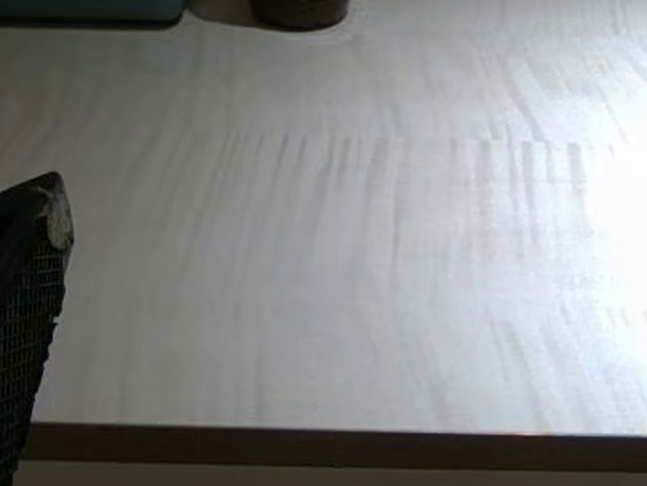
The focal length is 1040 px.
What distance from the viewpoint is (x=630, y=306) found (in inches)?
16.90

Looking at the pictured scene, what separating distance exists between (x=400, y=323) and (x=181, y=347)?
0.288ft

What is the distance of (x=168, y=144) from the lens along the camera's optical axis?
1.732ft

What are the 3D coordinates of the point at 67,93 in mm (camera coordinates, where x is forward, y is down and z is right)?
(570, -81, -138)

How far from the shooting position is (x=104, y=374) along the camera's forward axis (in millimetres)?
399

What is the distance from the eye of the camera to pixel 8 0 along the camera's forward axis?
2.050 ft

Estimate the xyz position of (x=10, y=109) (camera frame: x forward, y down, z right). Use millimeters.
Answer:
(557, -70, -165)

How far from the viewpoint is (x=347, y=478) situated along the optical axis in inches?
15.22

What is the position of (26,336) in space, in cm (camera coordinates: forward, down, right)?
(11.2, 1.0, -3.2)

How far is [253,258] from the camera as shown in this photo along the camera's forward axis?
0.454 metres

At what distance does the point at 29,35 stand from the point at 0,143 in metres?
0.121

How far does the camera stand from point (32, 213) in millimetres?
116

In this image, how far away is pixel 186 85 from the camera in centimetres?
57.7

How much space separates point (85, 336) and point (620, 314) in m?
0.217

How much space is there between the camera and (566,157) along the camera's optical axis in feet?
1.716
